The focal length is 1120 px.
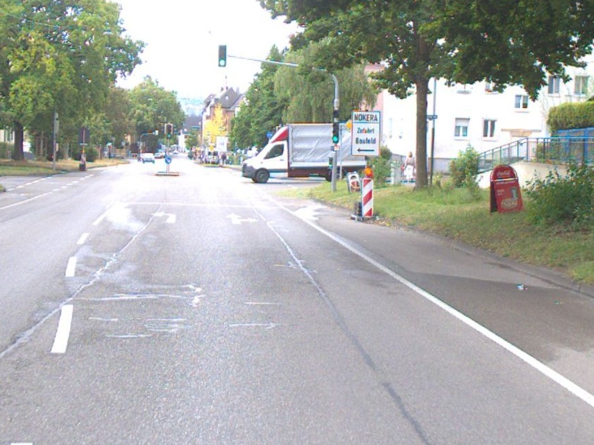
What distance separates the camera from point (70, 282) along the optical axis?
14.6m

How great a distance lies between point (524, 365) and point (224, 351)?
96.3 inches

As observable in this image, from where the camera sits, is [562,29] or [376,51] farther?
[376,51]

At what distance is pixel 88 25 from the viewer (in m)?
68.7

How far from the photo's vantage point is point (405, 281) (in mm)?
15554

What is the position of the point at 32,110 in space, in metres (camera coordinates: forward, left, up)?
(68.35, 16.29, 6.56)

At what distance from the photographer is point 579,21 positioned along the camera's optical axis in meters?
26.3

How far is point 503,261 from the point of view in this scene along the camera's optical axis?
18.4m

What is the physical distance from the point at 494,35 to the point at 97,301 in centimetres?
1729

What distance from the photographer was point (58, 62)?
74.8 m

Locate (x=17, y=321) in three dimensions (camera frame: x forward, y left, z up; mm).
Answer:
(10967, 2731, -924)

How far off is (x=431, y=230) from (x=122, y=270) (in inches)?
414

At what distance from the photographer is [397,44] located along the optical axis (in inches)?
1488

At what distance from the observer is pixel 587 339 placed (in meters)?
10.4

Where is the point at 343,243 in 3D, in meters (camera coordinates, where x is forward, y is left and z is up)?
(22.78, -0.94, -0.40)

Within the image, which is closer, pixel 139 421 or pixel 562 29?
pixel 139 421

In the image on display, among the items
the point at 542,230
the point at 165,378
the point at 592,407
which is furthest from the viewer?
the point at 542,230

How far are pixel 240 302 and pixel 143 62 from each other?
220 ft

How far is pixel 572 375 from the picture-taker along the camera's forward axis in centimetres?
853

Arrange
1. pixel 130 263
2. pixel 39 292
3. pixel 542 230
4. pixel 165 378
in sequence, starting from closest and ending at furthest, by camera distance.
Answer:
1. pixel 165 378
2. pixel 39 292
3. pixel 130 263
4. pixel 542 230

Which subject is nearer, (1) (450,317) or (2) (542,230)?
(1) (450,317)

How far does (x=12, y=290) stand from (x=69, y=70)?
59.4m

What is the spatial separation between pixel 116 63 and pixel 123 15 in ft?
10.4
